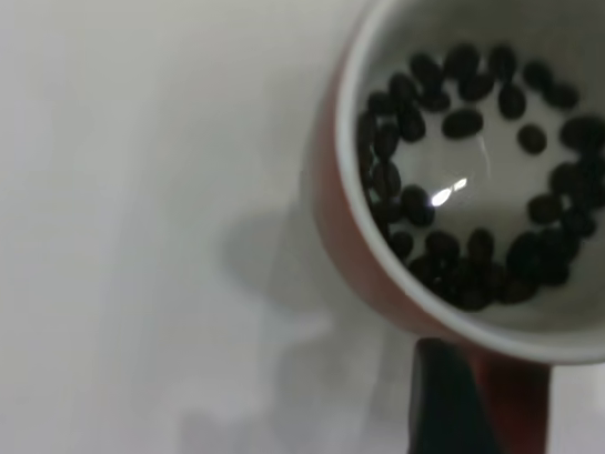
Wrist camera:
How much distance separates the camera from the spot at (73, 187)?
22.7 centimetres
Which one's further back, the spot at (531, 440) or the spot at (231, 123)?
the spot at (231, 123)
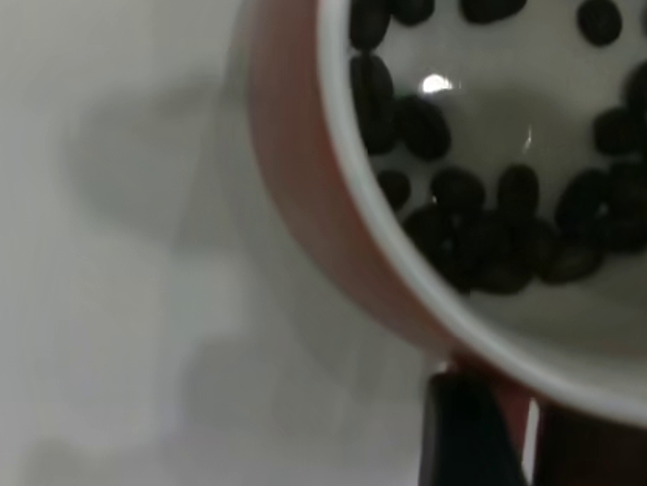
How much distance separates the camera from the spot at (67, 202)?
18.3 centimetres
